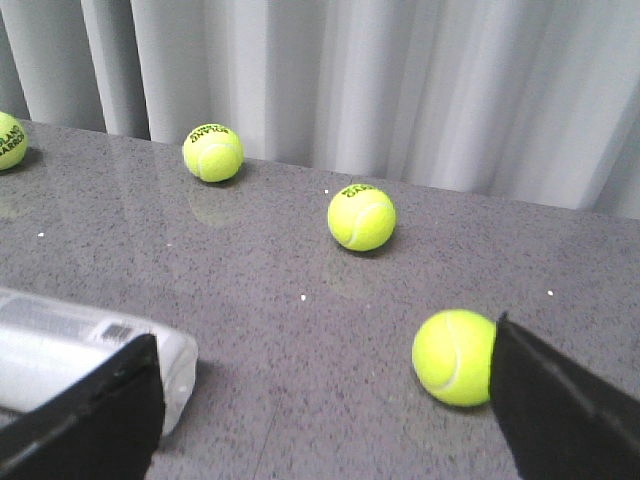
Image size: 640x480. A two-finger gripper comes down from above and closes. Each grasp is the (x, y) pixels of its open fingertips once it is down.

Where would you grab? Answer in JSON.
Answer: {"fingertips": [[317, 215], [406, 228]]}

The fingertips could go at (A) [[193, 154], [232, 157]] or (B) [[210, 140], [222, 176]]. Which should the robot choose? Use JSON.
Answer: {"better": "B", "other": "too_narrow"}

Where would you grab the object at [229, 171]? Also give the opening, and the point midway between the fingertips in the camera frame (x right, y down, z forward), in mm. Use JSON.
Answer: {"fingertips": [[177, 153], [249, 158]], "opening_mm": 82, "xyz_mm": [-120, -84, 574]}

